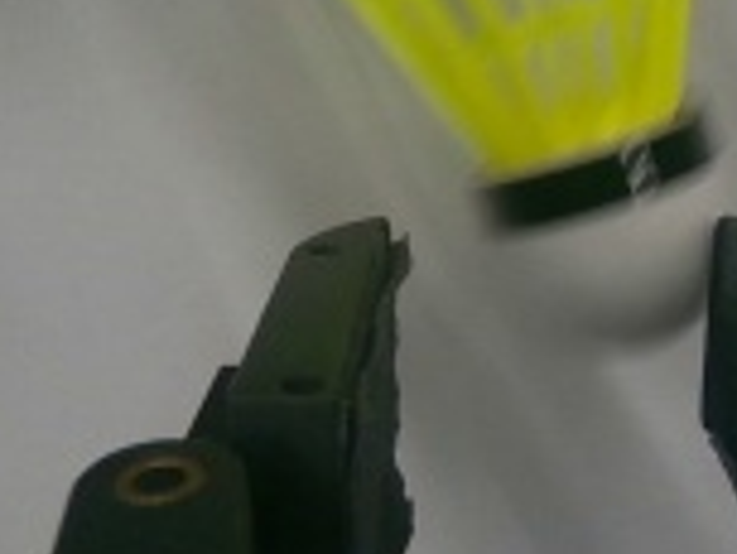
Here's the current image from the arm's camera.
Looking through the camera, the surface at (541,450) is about 15 centimetres away.
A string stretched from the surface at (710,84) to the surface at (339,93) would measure 6 centimetres.
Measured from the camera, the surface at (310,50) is 16 centimetres away.
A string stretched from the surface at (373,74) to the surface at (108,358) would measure 6 centimetres.
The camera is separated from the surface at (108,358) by 15 centimetres.
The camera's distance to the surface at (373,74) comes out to 16 centimetres.
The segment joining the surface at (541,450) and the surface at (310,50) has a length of 7 centimetres.
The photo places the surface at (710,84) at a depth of 15 centimetres.
